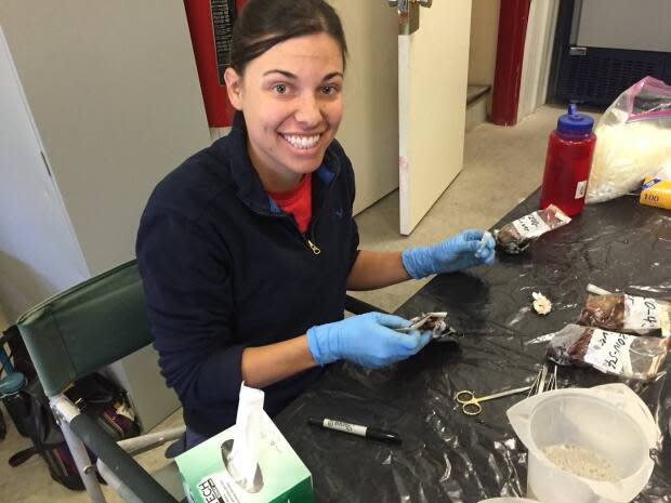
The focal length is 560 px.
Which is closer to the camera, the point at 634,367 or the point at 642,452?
the point at 642,452

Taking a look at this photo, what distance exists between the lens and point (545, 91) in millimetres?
3785

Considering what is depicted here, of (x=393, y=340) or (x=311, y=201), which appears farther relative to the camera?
(x=311, y=201)

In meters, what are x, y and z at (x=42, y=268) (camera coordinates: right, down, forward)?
(-0.86, 0.05, 1.64)

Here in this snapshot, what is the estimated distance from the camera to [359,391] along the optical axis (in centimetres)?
80

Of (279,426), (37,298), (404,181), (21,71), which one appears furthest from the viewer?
(404,181)

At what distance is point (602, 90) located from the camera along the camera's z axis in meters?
3.52

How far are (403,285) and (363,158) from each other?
68 cm

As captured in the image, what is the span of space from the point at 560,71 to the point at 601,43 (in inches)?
12.6

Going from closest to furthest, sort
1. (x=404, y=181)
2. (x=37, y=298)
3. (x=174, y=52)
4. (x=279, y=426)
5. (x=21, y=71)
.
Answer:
(x=279, y=426) < (x=21, y=71) < (x=174, y=52) < (x=37, y=298) < (x=404, y=181)

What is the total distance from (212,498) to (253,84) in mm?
598

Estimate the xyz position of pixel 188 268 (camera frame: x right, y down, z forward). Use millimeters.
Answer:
(-219, 26, 833)

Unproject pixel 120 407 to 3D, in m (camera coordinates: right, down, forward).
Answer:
(-0.63, 0.46, 1.64)

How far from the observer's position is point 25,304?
1908mm

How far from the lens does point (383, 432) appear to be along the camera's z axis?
0.72 m

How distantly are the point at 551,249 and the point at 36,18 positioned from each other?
115cm

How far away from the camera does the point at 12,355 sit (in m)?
1.61

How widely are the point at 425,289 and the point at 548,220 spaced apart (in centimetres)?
34

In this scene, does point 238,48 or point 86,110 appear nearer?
point 238,48

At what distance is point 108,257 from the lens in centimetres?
145

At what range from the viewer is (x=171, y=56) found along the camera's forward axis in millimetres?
1418

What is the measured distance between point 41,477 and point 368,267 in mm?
1178

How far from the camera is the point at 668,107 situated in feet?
4.38
